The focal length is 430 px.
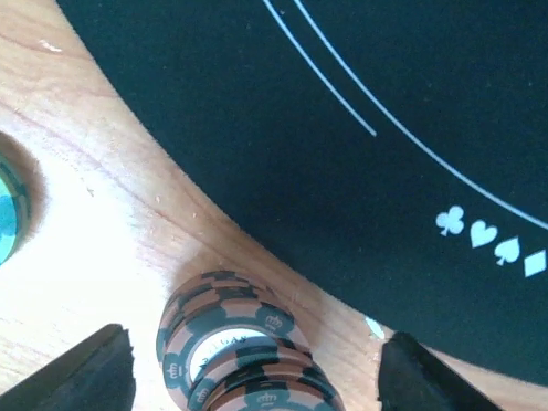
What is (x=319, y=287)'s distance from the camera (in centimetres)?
13.7

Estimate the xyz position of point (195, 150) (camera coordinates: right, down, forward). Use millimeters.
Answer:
(-22, -15, 120)

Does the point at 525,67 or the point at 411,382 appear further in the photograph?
the point at 525,67

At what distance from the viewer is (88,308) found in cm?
13.2

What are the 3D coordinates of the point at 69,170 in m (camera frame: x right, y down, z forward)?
(-0.058, -0.010, 0.120)

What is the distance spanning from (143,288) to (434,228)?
91mm

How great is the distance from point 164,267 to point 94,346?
49 mm

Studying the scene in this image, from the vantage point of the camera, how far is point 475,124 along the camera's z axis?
0.411 ft

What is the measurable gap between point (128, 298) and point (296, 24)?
0.308 feet

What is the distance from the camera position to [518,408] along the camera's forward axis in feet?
0.52

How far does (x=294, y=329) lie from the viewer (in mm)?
114

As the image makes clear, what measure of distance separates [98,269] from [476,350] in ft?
0.41

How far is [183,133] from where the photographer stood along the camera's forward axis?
0.12 m

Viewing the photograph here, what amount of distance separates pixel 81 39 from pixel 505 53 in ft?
0.38

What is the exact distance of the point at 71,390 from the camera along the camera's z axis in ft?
0.22

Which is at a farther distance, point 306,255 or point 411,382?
point 306,255

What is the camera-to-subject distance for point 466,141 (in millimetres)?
126

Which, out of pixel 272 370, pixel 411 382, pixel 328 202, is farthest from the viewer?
pixel 328 202

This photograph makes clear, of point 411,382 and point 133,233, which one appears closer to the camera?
point 411,382

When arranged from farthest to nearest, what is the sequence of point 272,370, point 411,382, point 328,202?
point 328,202 → point 272,370 → point 411,382

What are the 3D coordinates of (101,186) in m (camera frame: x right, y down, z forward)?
(-0.050, -0.006, 0.122)

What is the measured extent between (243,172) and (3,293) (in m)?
0.08

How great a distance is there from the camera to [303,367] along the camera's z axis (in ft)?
0.36
